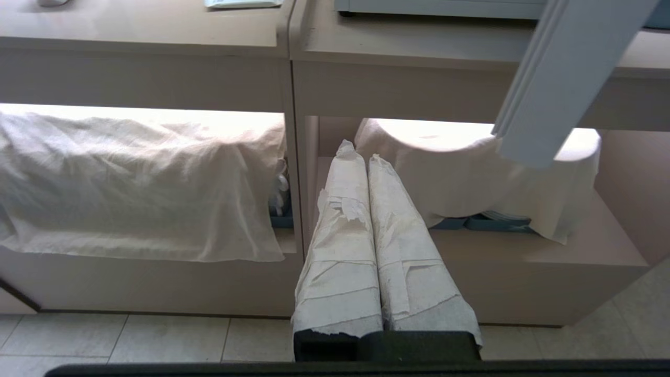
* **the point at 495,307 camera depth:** 99.3 centimeters
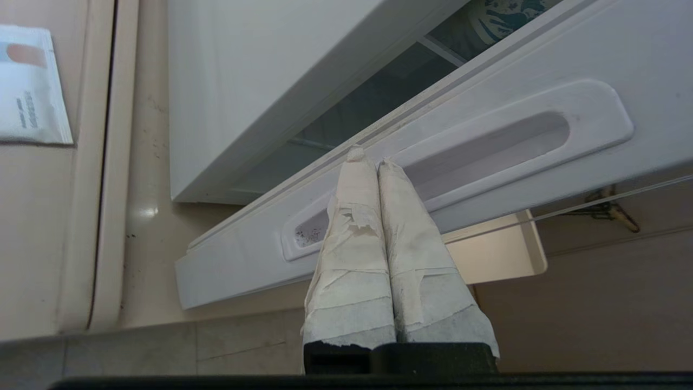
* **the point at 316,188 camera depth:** 17.6 centimeters
